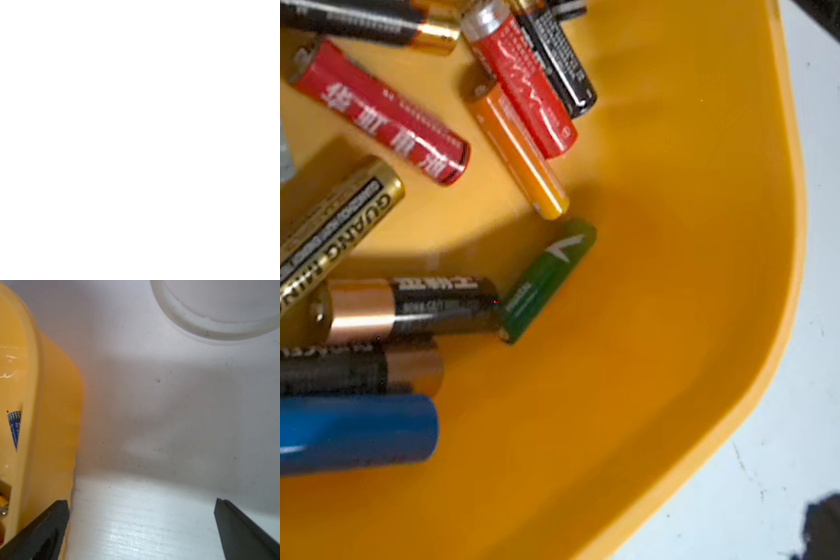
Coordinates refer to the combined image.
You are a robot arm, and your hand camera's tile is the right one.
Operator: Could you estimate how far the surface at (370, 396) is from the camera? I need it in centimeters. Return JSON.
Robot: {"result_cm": 14.8}
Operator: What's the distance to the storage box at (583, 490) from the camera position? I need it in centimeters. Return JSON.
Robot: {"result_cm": 14.9}
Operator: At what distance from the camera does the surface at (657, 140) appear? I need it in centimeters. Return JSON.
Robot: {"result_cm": 18.8}
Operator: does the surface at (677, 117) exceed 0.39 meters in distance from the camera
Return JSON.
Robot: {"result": false}
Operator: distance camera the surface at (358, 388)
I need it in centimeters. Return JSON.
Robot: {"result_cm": 15.0}
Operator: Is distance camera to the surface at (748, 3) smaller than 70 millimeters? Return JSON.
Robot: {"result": false}
